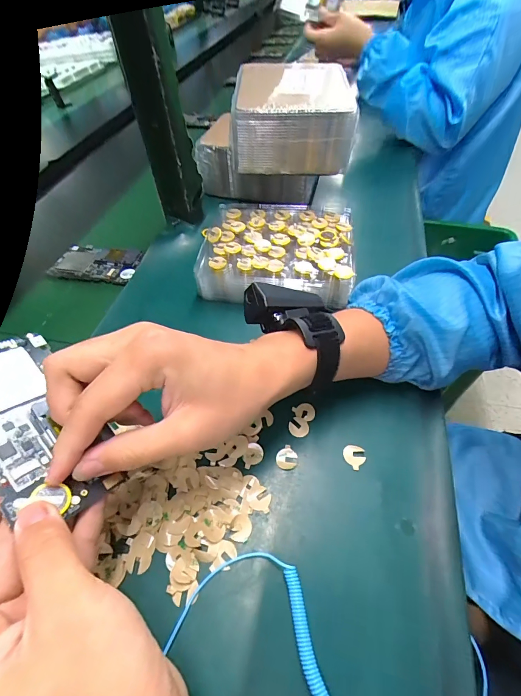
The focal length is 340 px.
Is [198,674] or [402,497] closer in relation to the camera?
[198,674]

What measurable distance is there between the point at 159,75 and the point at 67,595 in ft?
1.422

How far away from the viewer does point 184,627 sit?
212mm

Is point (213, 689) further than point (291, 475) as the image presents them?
No

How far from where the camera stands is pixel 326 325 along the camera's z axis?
0.256m

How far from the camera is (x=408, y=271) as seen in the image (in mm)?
339

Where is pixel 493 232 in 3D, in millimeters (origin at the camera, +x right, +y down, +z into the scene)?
(492, -243, 719)

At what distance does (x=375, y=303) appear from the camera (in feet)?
0.939

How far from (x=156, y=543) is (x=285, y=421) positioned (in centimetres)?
13.4

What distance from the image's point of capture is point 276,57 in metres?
1.031

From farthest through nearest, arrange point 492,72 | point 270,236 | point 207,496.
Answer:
1. point 492,72
2. point 270,236
3. point 207,496

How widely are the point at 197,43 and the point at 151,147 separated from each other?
5.964ft

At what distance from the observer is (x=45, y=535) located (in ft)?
0.522

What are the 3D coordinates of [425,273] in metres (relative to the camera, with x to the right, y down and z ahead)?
(0.156, -0.070, 0.322)

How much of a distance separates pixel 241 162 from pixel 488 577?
53.3cm

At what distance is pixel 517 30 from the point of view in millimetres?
580

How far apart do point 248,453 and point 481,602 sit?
28.6 cm

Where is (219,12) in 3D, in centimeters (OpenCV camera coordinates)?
(-17.8, -145.2, 147.6)

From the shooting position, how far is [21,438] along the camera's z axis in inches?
7.88

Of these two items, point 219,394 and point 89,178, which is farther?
point 89,178

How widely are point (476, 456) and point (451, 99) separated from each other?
56.8cm

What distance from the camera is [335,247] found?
0.380 m

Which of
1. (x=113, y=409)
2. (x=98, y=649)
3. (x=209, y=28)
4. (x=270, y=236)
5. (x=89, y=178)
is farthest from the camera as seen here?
(x=209, y=28)
